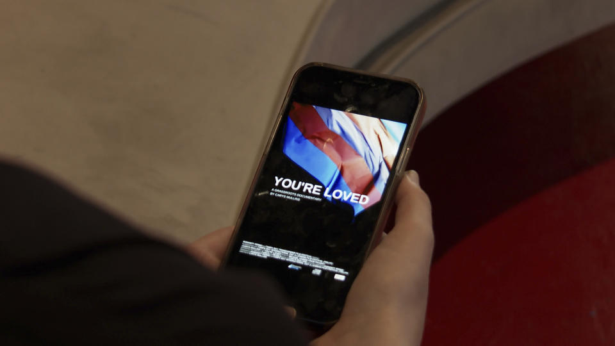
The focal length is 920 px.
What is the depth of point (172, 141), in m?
0.589
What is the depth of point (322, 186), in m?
0.498
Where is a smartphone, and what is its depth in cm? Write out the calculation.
Pixel: (327, 184)
Endpoints: (288, 303), (369, 74)
Size in the image = √((369 − 288)² + (303 − 74)²) = 243 px
True size ≈ 13.2 cm
Depth = focal length × true size ÷ size in the image = 920 × 13.2 ÷ 243 = 50.0 cm
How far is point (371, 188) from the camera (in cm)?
49.4
